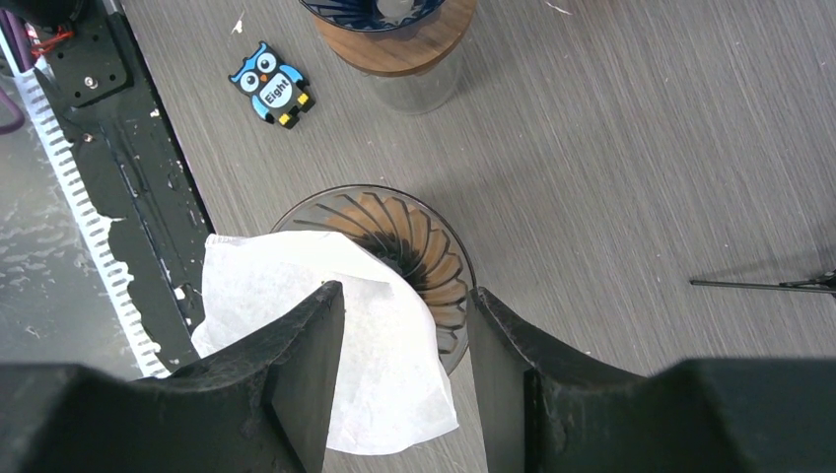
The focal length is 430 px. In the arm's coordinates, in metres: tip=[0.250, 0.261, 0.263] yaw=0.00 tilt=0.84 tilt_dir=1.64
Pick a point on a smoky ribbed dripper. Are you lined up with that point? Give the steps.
Smoky ribbed dripper: at (439, 261)
Going straight down, the gripper lands at: (406, 290)
Error right in the picture ≈ 0.012 m
Error up in the picture ≈ 0.007 m
Picture right, in the arm's axes = (cos(yaw), sin(yaw)) = (cos(0.00), sin(0.00)) = (1.000, 0.000)
Picture up, in the arm's axes = (-sin(yaw), cos(yaw)) = (0.000, 1.000)
Move = error right · picture right + error up · picture up = 0.012 · (1.000, 0.000) + 0.007 · (0.000, 1.000) = (0.012, 0.007) m
Goal = tip + move = (0.250, 0.261) + (0.012, 0.007) = (0.262, 0.268) m
Length of the move = √(0.012² + 0.007²) = 0.014 m
Lined up (within 0.02 m)? 0.014 < 0.02, so yes
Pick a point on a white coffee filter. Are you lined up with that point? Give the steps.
White coffee filter: at (286, 281)
Going straight down, the gripper lands at: (406, 290)
Error right in the picture ≈ -0.046 m
Error up in the picture ≈ 0.003 m
Picture right, in the arm's axes = (cos(yaw), sin(yaw)) = (cos(0.00), sin(0.00)) = (1.000, 0.000)
Picture up, in the arm's axes = (-sin(yaw), cos(yaw)) = (0.000, 1.000)
Move = error right · picture right + error up · picture up = -0.046 · (1.000, 0.000) + 0.003 · (0.000, 1.000) = (-0.046, 0.003) m
Goal = tip + move = (0.250, 0.261) + (-0.046, 0.003) = (0.204, 0.264) m
Length of the move = √((-0.046)² + 0.003²) = 0.046 m
Lined up (within 0.02 m)? 0.046 ≥ 0.02, so no
